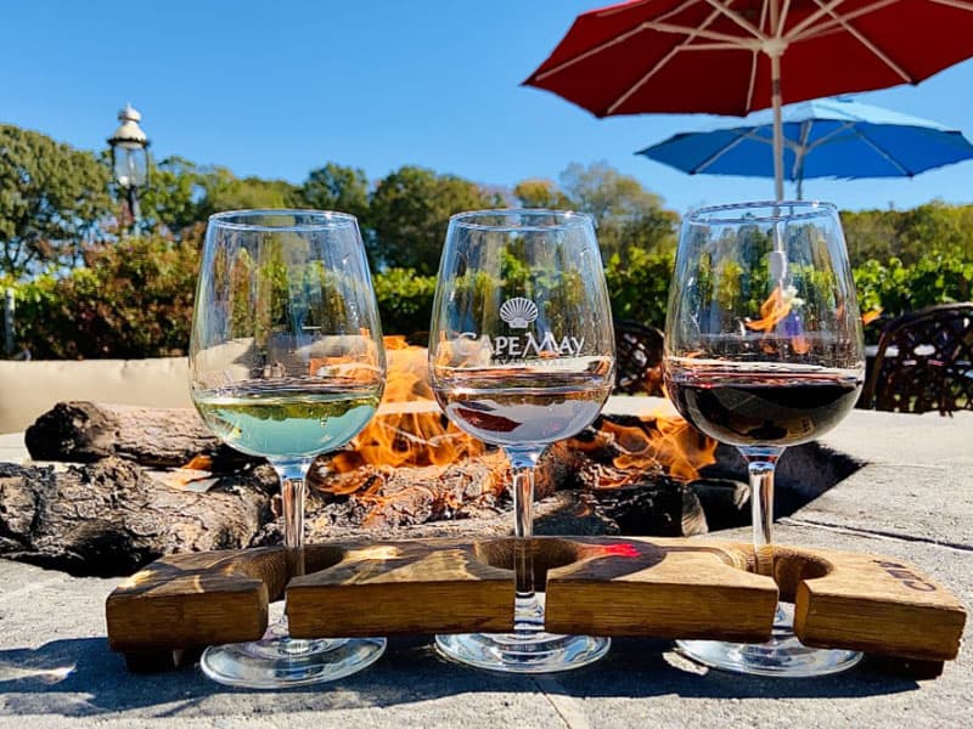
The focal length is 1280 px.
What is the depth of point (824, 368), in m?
0.450
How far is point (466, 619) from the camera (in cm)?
42.2
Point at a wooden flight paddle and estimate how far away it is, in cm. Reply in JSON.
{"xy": [574, 598], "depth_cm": 41.7}
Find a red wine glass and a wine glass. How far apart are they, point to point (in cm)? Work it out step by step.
Red wine glass: pixel (763, 369), depth ≈ 45.2 cm
Wine glass: pixel (285, 389), depth ≈ 44.8 cm
Offset across the image ≈ 16.8 cm
Depth offset = 45.2 − 44.8 = 0.4 cm
Straight-line distance = √(offset across the image² + depth offset²) = √(16.8² + 0.4²) = 16.8 cm
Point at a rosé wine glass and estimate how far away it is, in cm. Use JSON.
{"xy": [521, 384], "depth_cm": 45.0}
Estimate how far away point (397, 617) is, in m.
0.422
